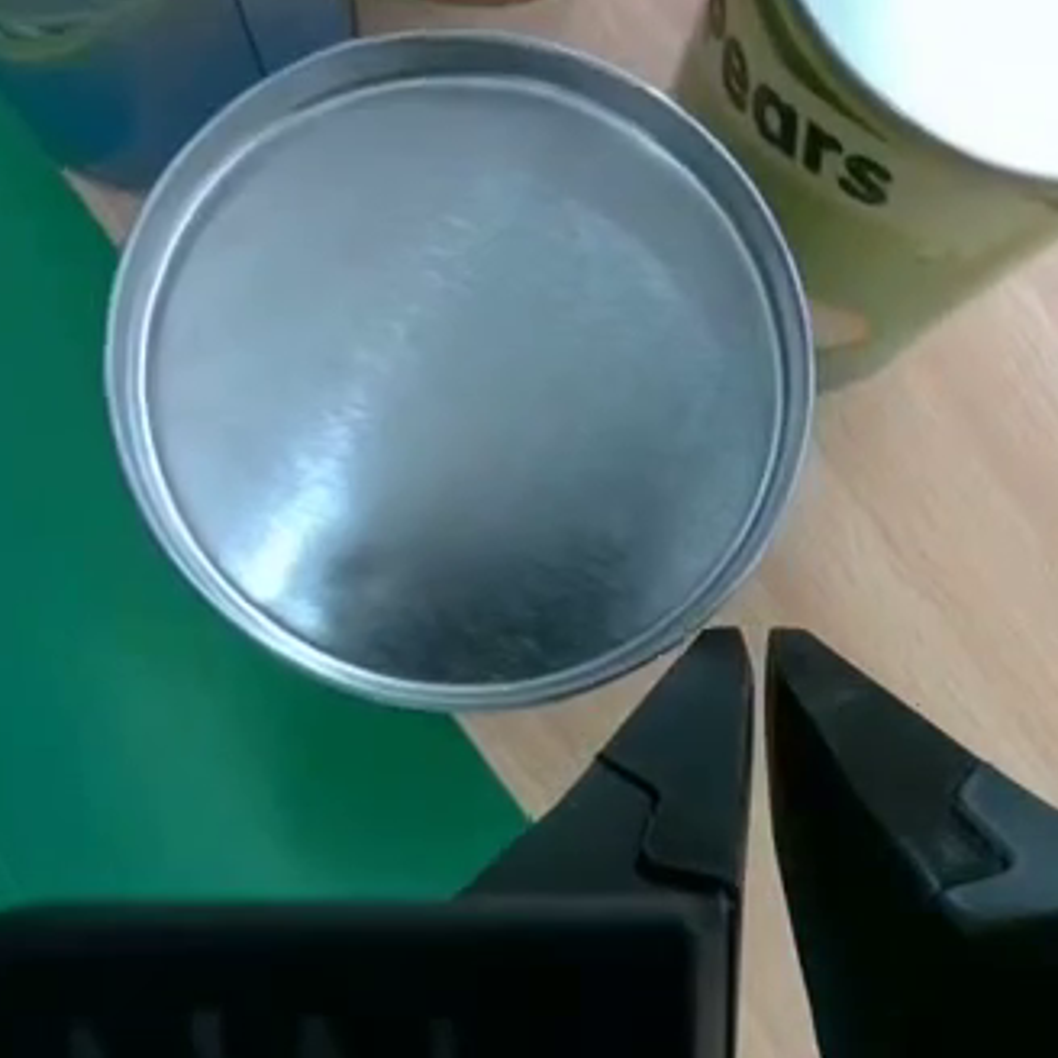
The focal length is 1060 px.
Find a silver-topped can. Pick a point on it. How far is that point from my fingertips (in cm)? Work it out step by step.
Where the fingertips would meet: at (780, 684), depth ≈ 10.9 cm
Silver-topped can: at (462, 417), depth ≈ 11.3 cm
Forward = object depth − fingertip depth = 11.3 − 10.9 = 0.4 cm
Right of the fingertips ≈ -3.3 cm
Down from the fingertips ≈ -2.8 cm
Straight-line distance = √(forward² + right² + down²) = √(0.4² + (-3.3)² + (-2.8)²) = 4.3 cm
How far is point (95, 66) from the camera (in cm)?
15.5
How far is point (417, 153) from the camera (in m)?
0.114
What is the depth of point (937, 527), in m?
0.208
